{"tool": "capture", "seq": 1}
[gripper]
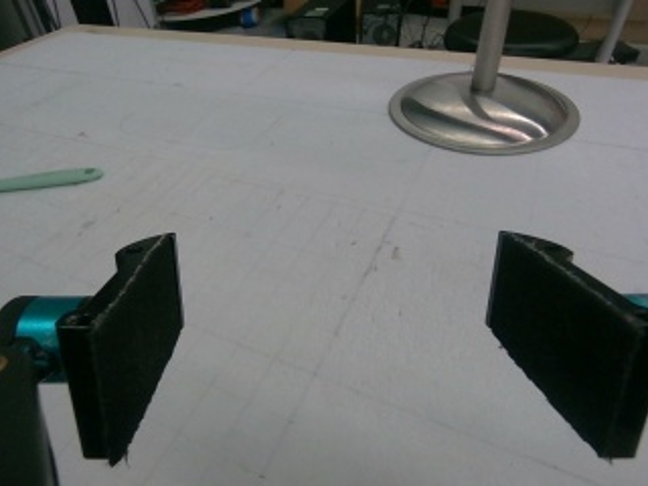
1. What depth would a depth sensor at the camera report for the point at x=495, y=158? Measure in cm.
Around 32.0 cm.
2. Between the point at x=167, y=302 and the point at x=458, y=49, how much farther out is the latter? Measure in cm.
That's about 103.2 cm.
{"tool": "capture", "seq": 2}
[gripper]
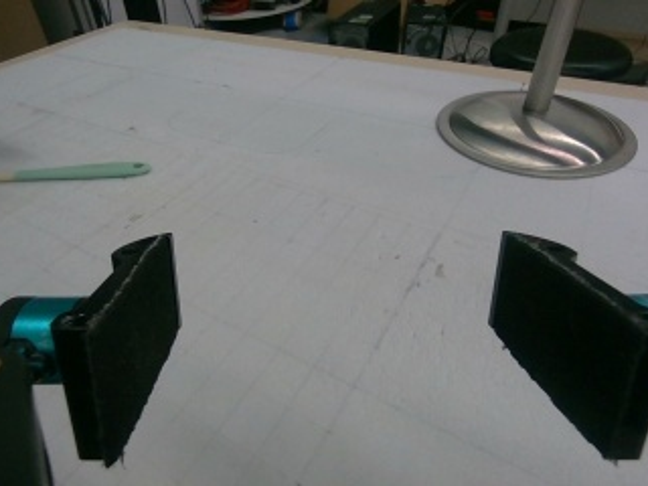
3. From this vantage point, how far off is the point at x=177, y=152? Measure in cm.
35.8 cm, roughly.
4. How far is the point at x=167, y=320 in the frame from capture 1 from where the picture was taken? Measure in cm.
Depth: 9.3 cm.
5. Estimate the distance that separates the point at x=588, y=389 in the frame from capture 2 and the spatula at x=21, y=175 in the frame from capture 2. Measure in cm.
The distance is about 39.4 cm.
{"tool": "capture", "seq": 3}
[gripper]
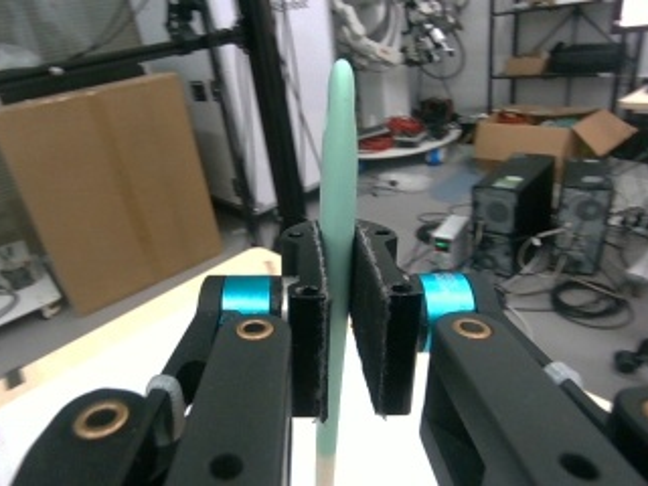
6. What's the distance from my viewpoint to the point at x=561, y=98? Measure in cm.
Its depth is about 297.3 cm.
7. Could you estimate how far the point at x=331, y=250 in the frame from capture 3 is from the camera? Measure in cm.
The camera is 10.2 cm from the point at x=331, y=250 in the frame from capture 3.
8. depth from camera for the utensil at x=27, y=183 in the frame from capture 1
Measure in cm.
Roughly 31.7 cm.
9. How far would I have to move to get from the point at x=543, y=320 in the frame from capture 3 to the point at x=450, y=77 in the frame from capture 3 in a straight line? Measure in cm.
Roughly 232.0 cm.
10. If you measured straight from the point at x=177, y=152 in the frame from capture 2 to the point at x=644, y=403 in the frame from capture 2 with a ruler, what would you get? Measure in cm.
I get 35.0 cm.
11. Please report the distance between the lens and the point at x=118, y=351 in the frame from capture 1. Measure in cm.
7.0 cm.
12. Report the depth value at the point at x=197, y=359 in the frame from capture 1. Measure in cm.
The depth is 20.3 cm.
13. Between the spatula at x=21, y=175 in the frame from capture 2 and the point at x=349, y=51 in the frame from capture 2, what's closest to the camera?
The spatula at x=21, y=175 in the frame from capture 2 is closest.
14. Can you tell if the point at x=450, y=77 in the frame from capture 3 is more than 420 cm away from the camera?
Nope
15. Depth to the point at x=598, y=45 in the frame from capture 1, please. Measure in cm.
It's roughly 191.5 cm from the lens.
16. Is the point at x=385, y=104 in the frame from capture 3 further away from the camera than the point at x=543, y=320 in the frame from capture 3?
Yep
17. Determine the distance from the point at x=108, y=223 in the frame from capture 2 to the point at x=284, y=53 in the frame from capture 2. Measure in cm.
~35.1 cm
